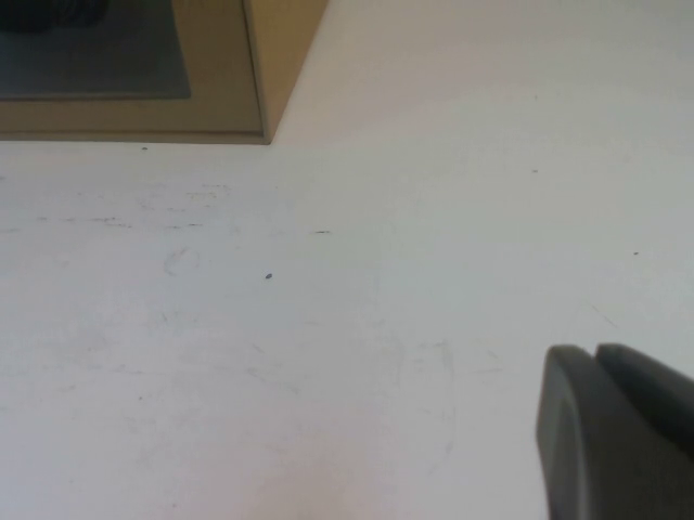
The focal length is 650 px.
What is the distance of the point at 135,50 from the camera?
0.430m

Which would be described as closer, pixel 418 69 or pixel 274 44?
pixel 274 44

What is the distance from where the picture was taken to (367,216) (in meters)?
0.387

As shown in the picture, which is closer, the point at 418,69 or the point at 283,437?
the point at 283,437

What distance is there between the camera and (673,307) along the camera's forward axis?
0.311m

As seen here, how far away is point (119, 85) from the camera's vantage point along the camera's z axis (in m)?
0.448

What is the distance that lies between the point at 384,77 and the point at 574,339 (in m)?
0.303

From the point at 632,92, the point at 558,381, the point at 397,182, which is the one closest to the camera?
the point at 558,381

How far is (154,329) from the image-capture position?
32.7 centimetres

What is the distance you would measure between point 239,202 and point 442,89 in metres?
0.196

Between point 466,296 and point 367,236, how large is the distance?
7.2 cm

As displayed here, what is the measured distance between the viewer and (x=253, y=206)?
403mm

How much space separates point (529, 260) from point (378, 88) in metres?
0.229

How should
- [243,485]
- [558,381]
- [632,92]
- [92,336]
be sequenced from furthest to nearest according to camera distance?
[632,92] → [92,336] → [243,485] → [558,381]

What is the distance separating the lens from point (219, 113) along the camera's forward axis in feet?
1.478

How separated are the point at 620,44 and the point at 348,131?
9.85 inches

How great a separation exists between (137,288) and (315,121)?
0.197 metres

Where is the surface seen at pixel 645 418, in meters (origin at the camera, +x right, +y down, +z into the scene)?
(0.041, 0.020, 0.087)

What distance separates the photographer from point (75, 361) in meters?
0.315

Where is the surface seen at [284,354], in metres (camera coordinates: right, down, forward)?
(-0.025, 0.041, 0.307)

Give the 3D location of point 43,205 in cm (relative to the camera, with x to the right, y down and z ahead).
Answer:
(-18.8, -4.0, 42.3)

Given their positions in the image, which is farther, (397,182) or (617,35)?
(617,35)

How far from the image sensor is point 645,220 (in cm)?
36.3
